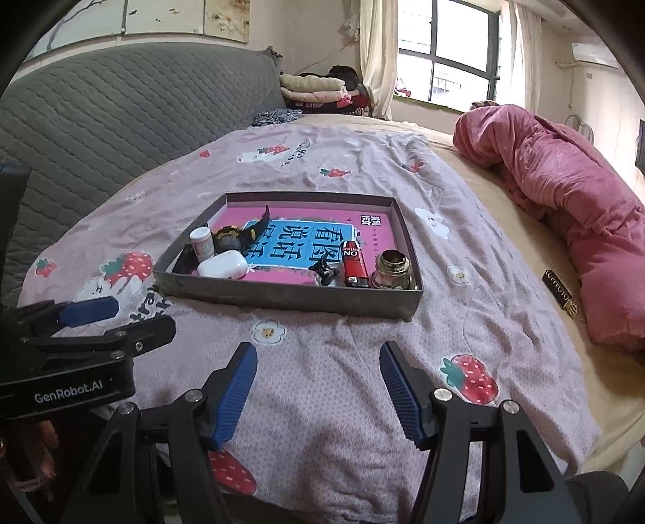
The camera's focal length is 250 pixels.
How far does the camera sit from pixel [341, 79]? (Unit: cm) It's about 180.2 cm away.
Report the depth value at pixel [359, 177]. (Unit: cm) 52.9 cm or so.
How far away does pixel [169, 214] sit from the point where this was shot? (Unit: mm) Estimated at 400 mm.
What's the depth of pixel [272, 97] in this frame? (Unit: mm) Its depth is about 1367 mm.
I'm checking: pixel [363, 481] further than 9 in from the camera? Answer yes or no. no
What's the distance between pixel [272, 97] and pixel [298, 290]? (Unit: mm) Best guess: 1763 mm.
